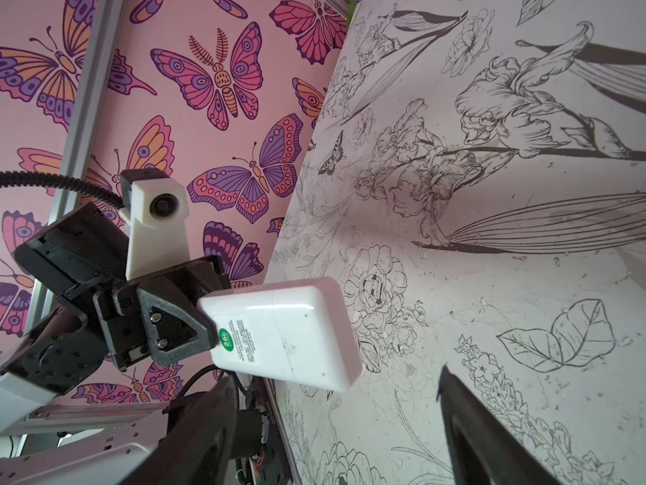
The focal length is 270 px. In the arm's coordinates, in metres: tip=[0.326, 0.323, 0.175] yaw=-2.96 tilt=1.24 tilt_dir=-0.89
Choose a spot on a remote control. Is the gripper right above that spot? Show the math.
Remote control: pixel (282, 332)
Spot straight below the gripper: (538, 393)
Error right in the picture ≈ -0.052 m
Error up in the picture ≈ 0.028 m
Picture right, in the arm's axes = (cos(yaw), sin(yaw)) = (cos(-2.96), sin(-2.96)) = (-0.984, -0.181)
Picture up, in the arm's axes = (-sin(yaw), cos(yaw)) = (0.181, -0.984)
Move = error right × picture right + error up × picture up = -0.052 × (-0.984, -0.181) + 0.028 × (0.181, -0.984) = (0.056, -0.018) m
New position = tip + move = (0.326, 0.323) + (0.056, -0.018) = (0.382, 0.305) m
Length of the move = √(0.056² + (-0.018)²) = 0.059 m
Lined up (within 0.02 m)? 0.059 ≥ 0.02, so no
